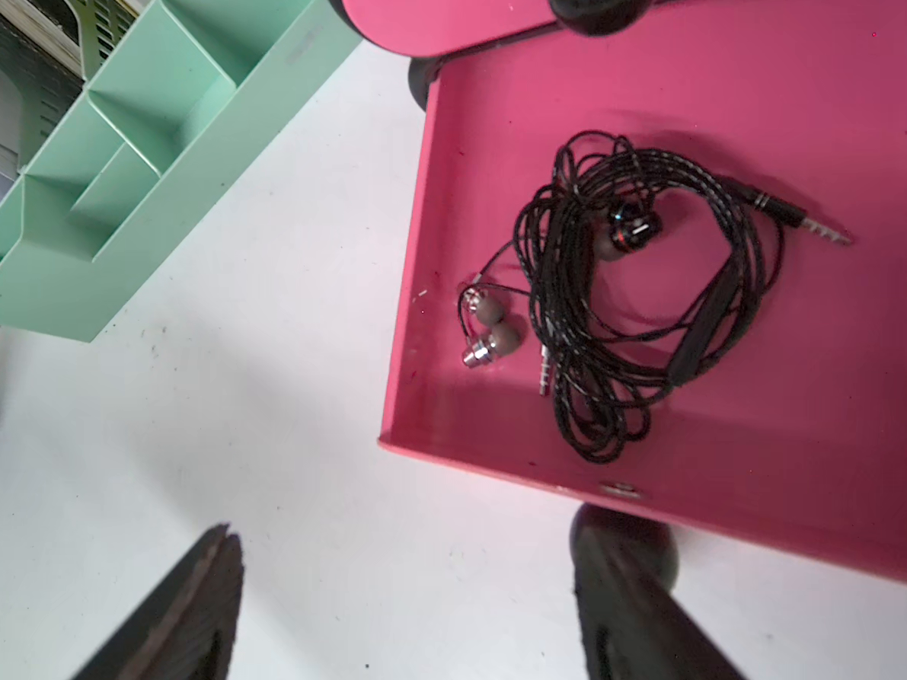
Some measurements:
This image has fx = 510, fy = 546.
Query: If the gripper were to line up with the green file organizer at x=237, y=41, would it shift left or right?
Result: Left
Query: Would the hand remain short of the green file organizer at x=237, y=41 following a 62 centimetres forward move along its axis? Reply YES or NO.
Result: NO
